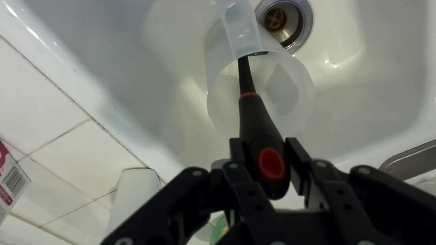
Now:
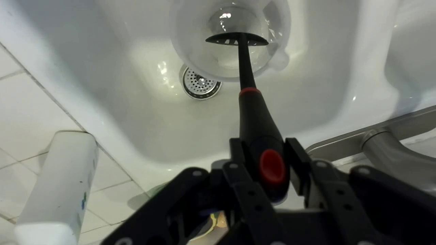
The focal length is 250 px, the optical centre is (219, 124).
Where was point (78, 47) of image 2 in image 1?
[134, 89]
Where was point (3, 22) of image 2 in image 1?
[71, 80]
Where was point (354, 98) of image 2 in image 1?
[435, 98]
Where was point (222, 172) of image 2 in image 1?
on the gripper
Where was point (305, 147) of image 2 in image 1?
[380, 161]
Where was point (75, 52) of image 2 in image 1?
[131, 94]
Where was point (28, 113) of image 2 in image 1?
[97, 156]
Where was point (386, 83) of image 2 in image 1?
out of view
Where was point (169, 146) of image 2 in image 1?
hidden
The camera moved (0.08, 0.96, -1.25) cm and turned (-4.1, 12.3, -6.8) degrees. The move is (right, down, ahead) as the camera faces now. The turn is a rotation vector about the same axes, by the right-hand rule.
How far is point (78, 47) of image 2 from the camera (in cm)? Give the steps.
Same point in image 1: (134, 89)
Lens distortion: small
With the camera's turn undone = (134, 89) rotated by (4.1, -12.3, 6.8) degrees = (73, 51)
Disparity in x = 73 − 78 = -5 px, too small to triangulate
Estimated depth ≈ 31.8 cm
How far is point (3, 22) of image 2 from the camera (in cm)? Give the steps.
Same point in image 1: (71, 80)
Lens distortion: small
With the camera's turn undone = (71, 80) rotated by (4.1, -12.3, 6.8) degrees = (-8, 27)
Disparity in x = -8 − 3 = -11 px
Pixels from centre = -8 − 219 = -227 px
Depth = (focal length × move right − pixels from centre × move ahead) / disparity = (250 × 0.08 − (-227) × (-1.25)) / (-11) = (20 − 283.75) / (-11) = -263.75 / (-11) = 24.0 cm
